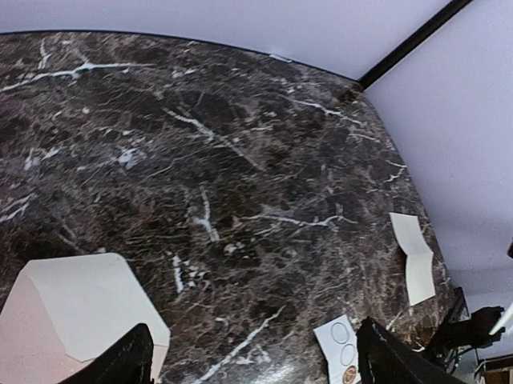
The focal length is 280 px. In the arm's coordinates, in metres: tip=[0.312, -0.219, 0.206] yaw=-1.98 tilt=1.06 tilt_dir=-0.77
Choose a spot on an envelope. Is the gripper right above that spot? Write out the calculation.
Envelope: pixel (70, 307)
Going straight down, the gripper lands at: (152, 335)
Error right in the image: about -0.082 m
Error up in the image: about 0.013 m
Image right, in the arm's axes = (cos(yaw), sin(yaw)) = (cos(-1.98), sin(-1.98)) = (-0.398, -0.917)
Image up, in the arm's axes = (-sin(yaw), cos(yaw)) = (0.917, -0.398)
Move = error right * image right + error up * image up = -0.082 * (-0.398, -0.917) + 0.013 * (0.917, -0.398) = (0.045, 0.070) m
Goal = tip + move = (0.312, -0.219) + (0.045, 0.070) = (0.357, -0.149) m
Length of the move = sqrt(0.045^2 + 0.070^2) = 0.083 m
Lined up (within 0.02 m)? 0.083 >= 0.02, so no
